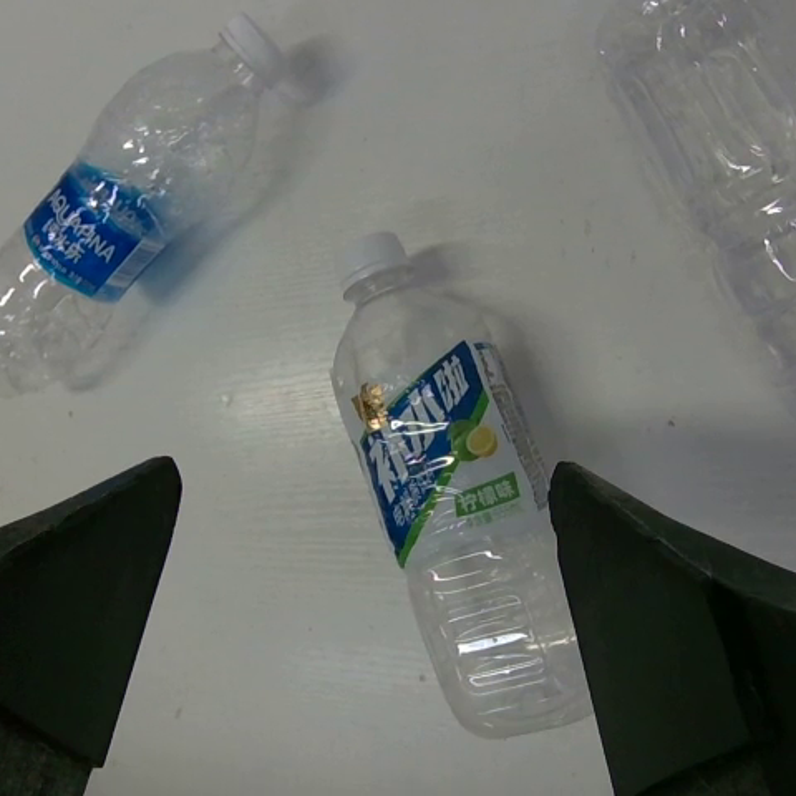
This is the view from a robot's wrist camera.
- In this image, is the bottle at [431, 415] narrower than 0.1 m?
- Yes.
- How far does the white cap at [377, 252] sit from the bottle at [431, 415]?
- Approx. 0.073 m.
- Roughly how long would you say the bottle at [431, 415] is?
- Approx. 0.194 m.
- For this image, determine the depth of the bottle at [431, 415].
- Approx. 0.230 m.
